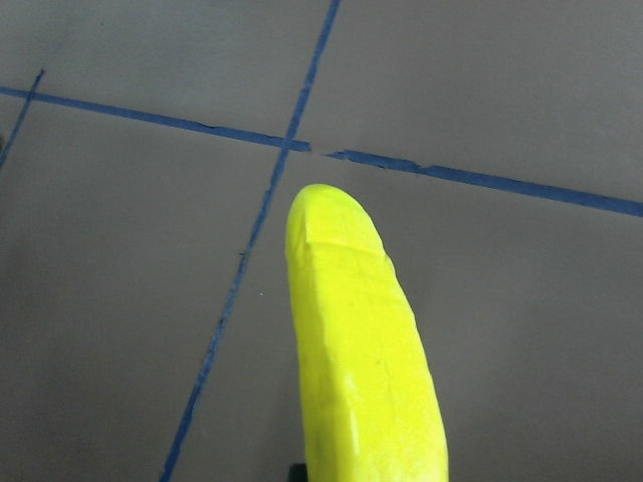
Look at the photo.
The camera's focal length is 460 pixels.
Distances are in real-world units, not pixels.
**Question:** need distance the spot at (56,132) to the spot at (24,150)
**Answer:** approx 5.5 cm

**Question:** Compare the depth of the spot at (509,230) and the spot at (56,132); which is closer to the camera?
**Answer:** the spot at (509,230)

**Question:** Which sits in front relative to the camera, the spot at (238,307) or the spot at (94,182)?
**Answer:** The spot at (238,307) is closer.

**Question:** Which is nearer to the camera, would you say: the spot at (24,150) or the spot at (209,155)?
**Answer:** I'd say the spot at (209,155).

